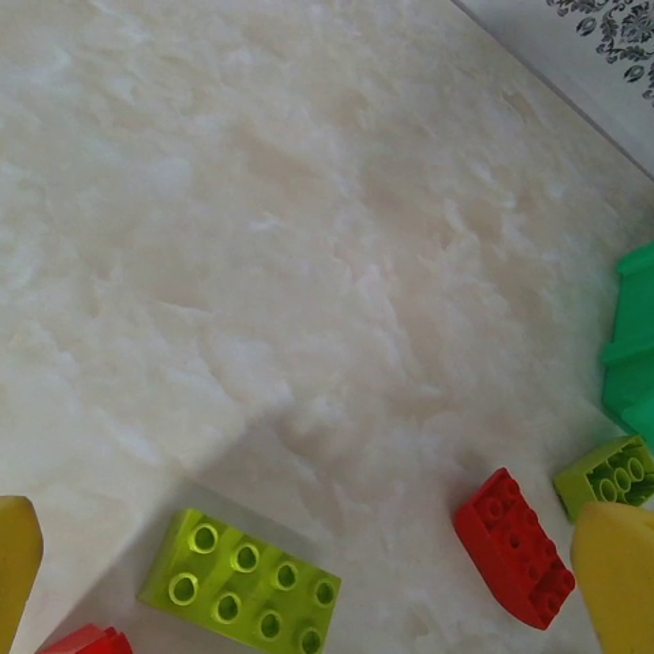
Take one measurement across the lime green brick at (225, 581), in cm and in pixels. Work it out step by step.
Actual size: about 6.5 cm
Opposite edges: (161, 552), (329, 629)
Size in pixels = sqrt((329 - 161)^2 + (629 - 552)^2) = 185 px
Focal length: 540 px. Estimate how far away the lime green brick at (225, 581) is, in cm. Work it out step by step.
Depth = focal length * actual size / size in pixels = 540 * 6.5 / 185 = 19.0 cm
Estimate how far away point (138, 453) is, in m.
0.197
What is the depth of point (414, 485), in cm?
24.9
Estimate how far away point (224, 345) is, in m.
0.229
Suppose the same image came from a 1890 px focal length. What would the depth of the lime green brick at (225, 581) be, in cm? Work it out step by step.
Depth = focal length * actual size / size in pixels = 1890 * 6.5 / 185 = 66.4 cm
